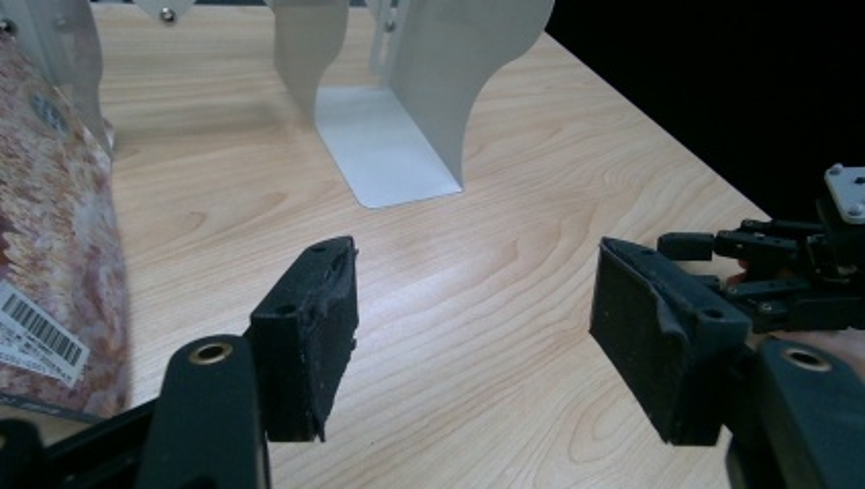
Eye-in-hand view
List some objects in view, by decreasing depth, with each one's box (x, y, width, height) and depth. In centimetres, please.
1. white metal bracket: [271, 0, 282, 208], 35.7 cm
2. white metal bracket: [0, 0, 112, 155], 22.7 cm
3. brown food package: [0, 33, 129, 389], 17.1 cm

